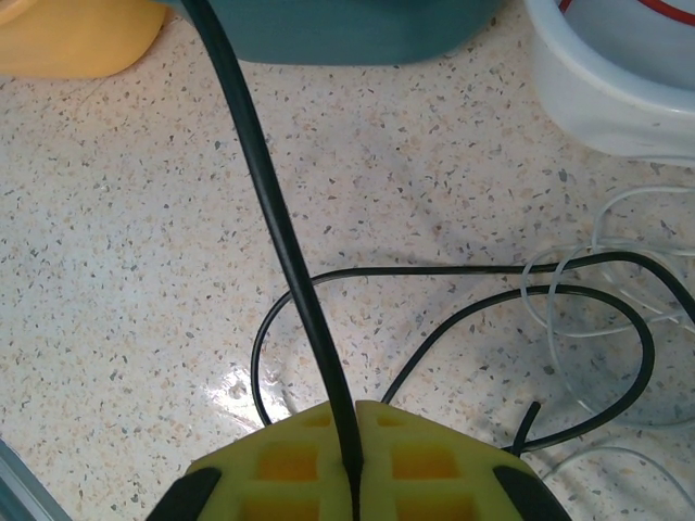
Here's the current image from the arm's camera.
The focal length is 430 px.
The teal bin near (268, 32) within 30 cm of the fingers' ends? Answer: yes
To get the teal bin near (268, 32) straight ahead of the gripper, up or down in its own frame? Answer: up
